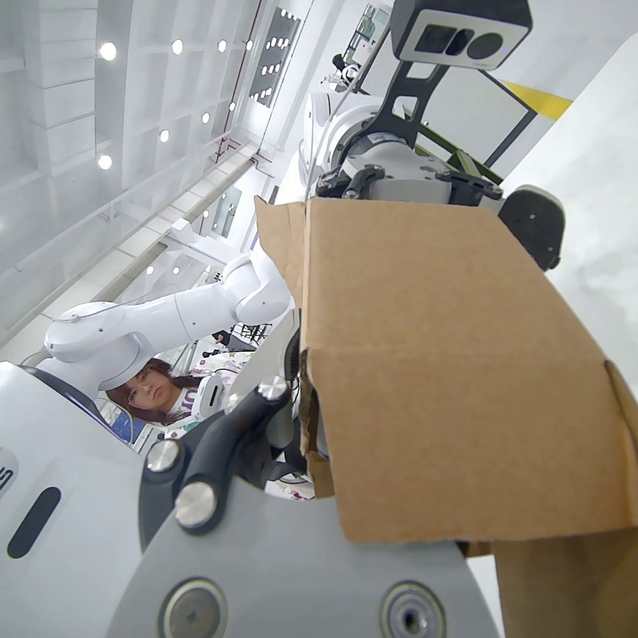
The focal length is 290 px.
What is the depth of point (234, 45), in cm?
524.0
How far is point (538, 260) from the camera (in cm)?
15.6
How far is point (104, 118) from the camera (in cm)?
386.9
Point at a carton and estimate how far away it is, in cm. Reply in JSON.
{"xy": [447, 366], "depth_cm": 6.6}
